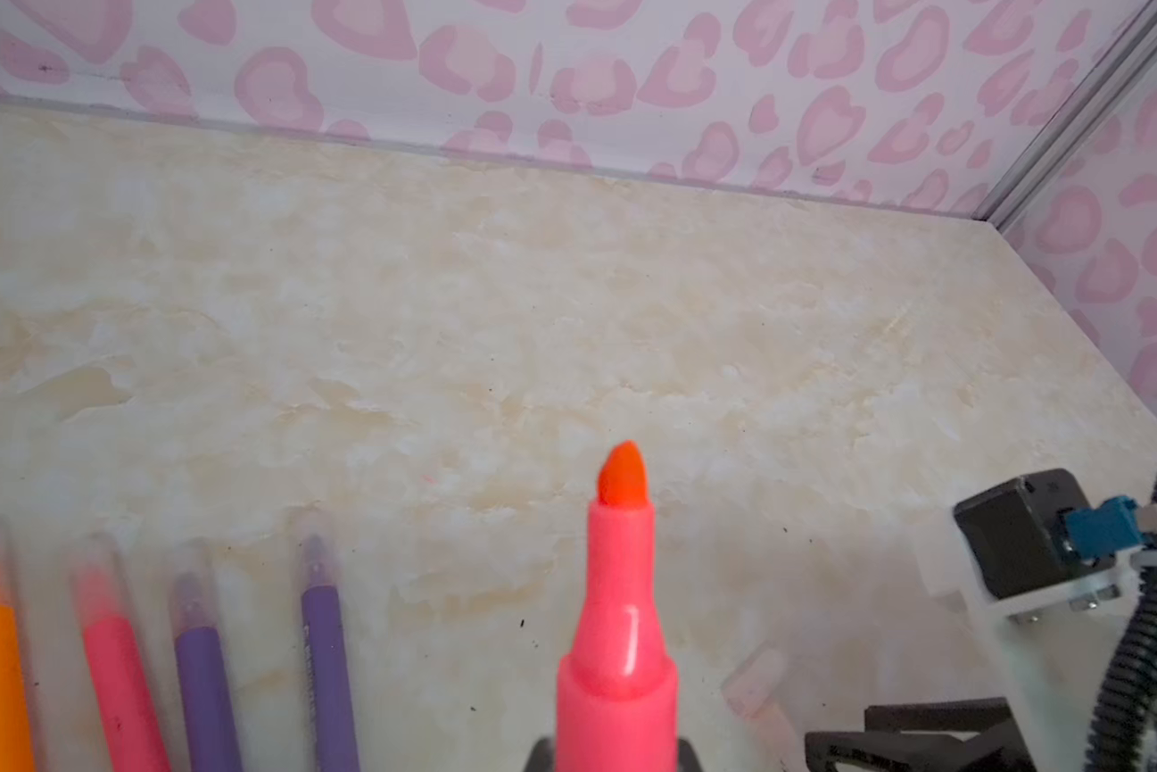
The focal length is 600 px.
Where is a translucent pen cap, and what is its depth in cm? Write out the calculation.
Location: (194, 601)
Endpoints: (181, 544), (198, 627)
Size in pixels = sqrt((198 - 181)**2 + (627 - 544)**2) = 85 px
Physical size ~ 3.5 cm
Distance from the camera = focal length * physical size / size in pixels = 600 * 3.5 / 85 = 24.7 cm
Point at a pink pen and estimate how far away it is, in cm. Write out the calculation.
Location: (615, 738)
Endpoints: (557, 704), (676, 705)
Size in pixels = sqrt((676 - 557)**2 + (705 - 704)**2) = 119 px
Physical size ~ 1.4 cm
Distance from the camera = focal length * physical size / size in pixels = 600 * 1.4 / 119 = 7.1 cm
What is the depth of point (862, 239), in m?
0.609
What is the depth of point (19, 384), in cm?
28.7
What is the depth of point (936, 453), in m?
0.453
